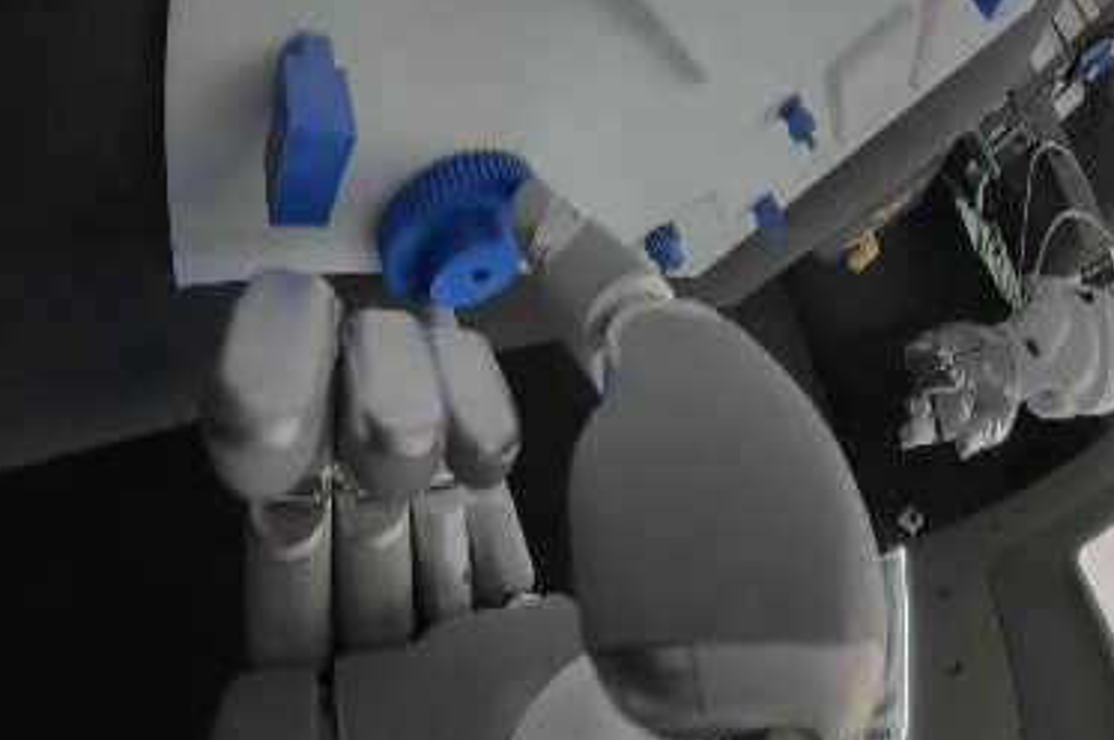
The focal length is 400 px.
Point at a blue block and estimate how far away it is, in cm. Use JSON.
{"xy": [309, 129], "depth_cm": 5.4}
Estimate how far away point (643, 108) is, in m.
0.129
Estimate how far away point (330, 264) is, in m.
0.127
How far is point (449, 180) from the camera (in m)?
0.111
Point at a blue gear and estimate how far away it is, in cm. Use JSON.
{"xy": [452, 231], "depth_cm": 12.0}
